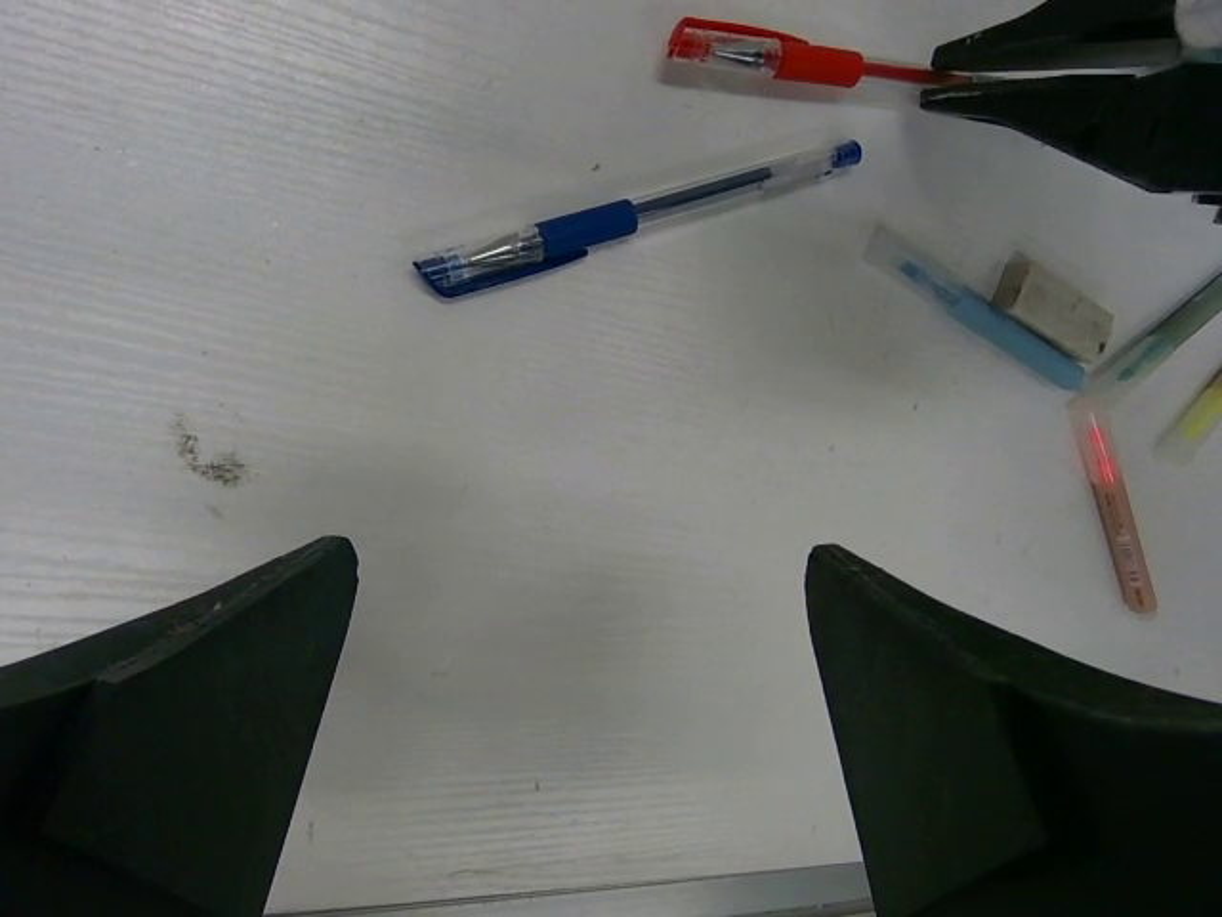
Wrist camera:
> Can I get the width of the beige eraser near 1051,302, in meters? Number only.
0.023
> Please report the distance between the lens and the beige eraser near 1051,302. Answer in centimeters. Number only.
27.9
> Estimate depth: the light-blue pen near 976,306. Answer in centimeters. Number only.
26.9
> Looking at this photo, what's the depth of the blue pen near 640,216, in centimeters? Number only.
22.2
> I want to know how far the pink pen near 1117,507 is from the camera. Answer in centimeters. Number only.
32.1
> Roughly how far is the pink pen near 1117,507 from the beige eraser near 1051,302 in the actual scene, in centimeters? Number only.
10.5
